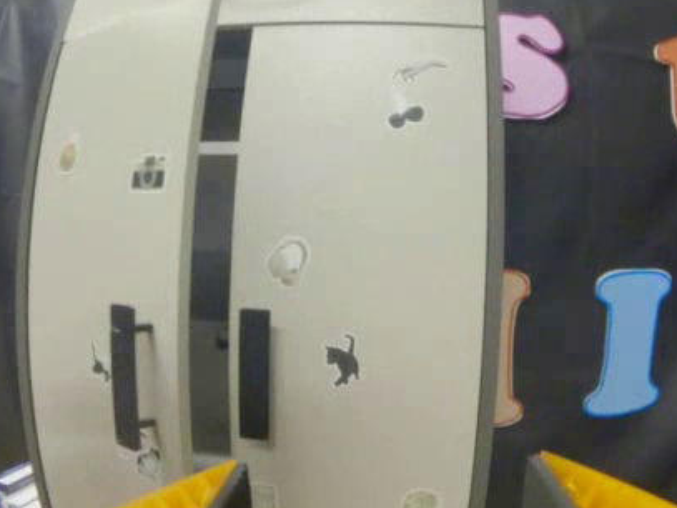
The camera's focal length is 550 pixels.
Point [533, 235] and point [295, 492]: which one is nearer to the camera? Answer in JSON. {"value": "point [295, 492]"}
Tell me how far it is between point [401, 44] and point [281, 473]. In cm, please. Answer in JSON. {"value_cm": 53.1}
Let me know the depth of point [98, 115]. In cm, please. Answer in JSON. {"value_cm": 50.2}
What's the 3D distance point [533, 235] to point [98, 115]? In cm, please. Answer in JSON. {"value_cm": 69.5}
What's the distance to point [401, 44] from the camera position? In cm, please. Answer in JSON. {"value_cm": 52.6}
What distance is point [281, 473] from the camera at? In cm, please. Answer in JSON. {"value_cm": 51.6}
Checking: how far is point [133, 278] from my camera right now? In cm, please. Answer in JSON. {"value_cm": 47.3}
